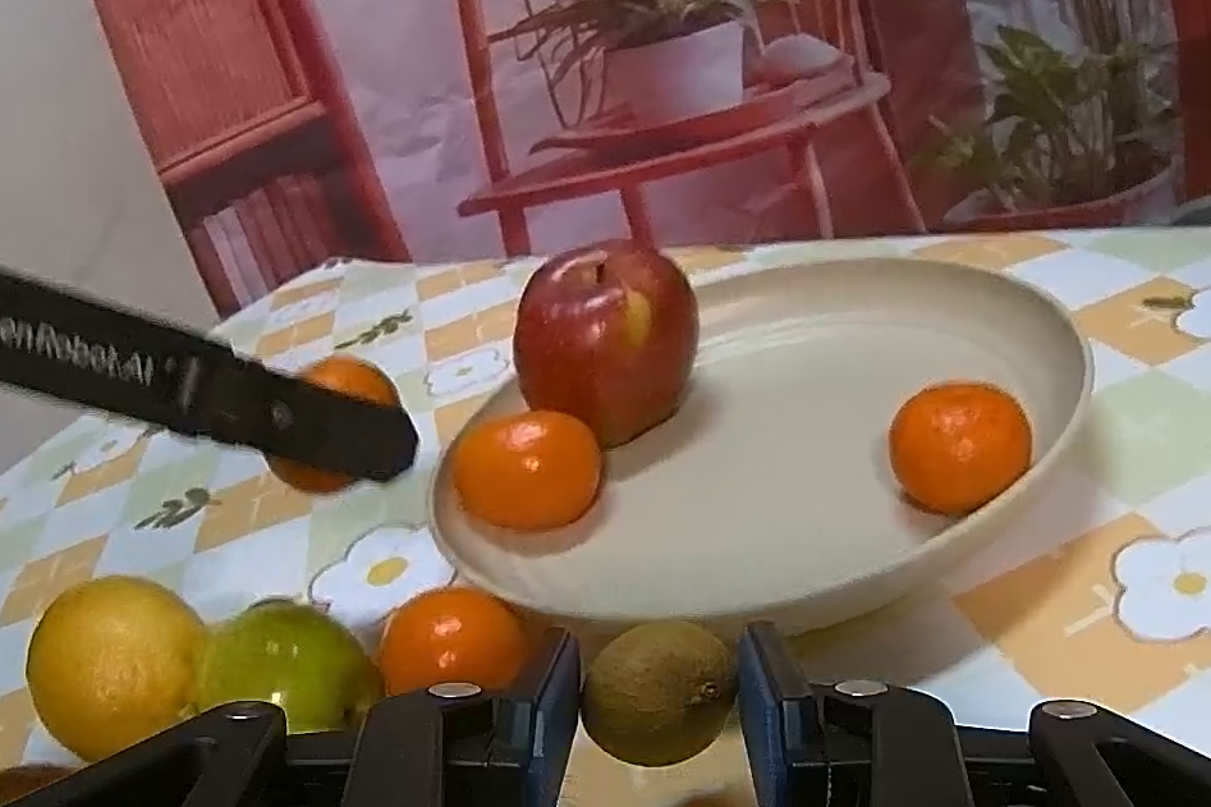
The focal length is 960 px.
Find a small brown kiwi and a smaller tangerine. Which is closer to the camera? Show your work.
Small brown kiwi: at (663, 687), depth ≈ 13.0 cm
Smaller tangerine: at (527, 473), depth ≈ 27.4 cm
Comparison: 13.0 < 27.4
Answer: small brown kiwi
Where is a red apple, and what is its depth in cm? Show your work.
Pixel: (606, 340)
Endpoints: (520, 308), (690, 370)
Size in the image = √((690 − 520)² + (370 − 308)²) = 181 px
Real size ≈ 5.8 cm
Distance from the camera = focal length × real size ÷ size in the image = 960 × 5.8 ÷ 181 = 30.8 cm
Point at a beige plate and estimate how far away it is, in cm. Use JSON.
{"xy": [762, 501], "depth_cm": 26.8}
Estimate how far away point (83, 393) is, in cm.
14.4
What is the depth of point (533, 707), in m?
0.106
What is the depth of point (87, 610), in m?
0.218
